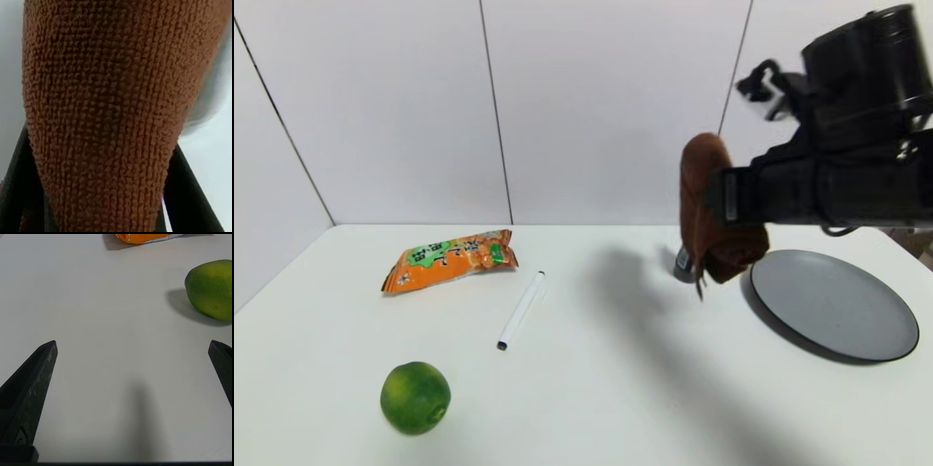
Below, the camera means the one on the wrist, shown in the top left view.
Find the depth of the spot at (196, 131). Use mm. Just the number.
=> 371
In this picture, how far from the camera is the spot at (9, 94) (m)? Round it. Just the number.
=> 0.37
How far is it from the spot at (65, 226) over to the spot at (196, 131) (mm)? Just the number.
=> 288
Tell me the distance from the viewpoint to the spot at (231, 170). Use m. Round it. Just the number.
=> 0.36
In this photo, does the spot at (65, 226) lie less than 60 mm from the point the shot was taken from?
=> no
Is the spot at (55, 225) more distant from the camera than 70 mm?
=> yes
